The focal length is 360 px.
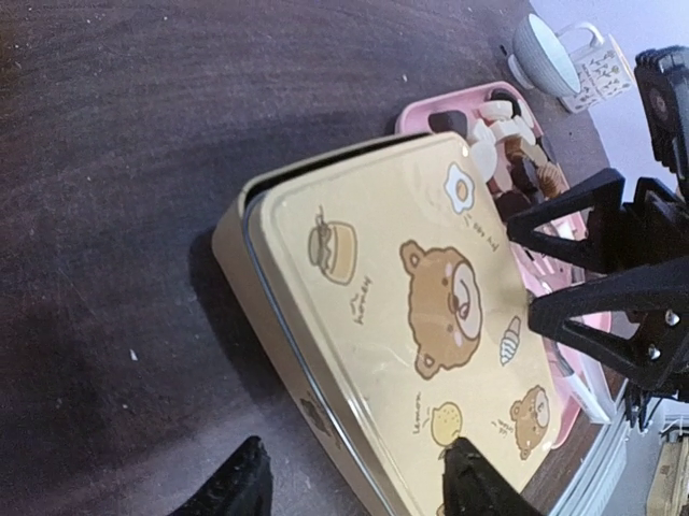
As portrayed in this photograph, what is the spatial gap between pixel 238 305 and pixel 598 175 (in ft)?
0.69

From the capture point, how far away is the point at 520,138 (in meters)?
0.29

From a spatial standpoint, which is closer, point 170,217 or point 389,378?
point 389,378

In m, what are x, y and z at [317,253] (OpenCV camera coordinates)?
(-0.011, -0.005, 0.111)

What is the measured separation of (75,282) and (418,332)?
13.8cm

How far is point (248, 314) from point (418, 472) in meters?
0.10

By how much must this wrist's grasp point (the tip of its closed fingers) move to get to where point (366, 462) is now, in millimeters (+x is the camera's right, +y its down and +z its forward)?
(4, 18, 27)

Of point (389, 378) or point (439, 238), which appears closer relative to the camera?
point (389, 378)

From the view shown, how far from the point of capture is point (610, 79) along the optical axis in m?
0.36

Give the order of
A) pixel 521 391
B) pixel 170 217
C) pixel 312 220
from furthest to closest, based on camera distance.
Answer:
pixel 521 391
pixel 170 217
pixel 312 220

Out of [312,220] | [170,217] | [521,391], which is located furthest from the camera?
[521,391]

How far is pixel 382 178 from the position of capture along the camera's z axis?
0.13m

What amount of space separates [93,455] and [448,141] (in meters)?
0.20

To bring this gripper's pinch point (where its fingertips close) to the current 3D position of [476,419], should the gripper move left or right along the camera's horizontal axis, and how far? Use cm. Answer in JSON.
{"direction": "right", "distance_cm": 5.3}

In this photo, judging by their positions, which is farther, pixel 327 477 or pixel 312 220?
pixel 327 477

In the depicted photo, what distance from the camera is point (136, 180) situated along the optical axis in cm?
13.7

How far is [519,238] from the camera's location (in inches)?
7.82

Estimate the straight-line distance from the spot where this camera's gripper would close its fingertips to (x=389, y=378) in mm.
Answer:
34

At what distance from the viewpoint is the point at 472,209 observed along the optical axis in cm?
15.9

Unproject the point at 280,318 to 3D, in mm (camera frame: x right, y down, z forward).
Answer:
(-23, 16, 111)

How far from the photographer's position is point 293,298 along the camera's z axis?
0.10 meters

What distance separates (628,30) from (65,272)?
858 millimetres

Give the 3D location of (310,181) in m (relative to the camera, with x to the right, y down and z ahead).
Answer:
(-0.014, -0.028, 0.112)

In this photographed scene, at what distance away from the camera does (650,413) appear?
457mm

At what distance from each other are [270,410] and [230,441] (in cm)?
2.3

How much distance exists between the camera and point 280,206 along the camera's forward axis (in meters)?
0.10

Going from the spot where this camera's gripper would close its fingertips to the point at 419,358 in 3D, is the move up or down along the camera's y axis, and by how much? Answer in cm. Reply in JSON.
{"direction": "up", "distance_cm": 2.0}
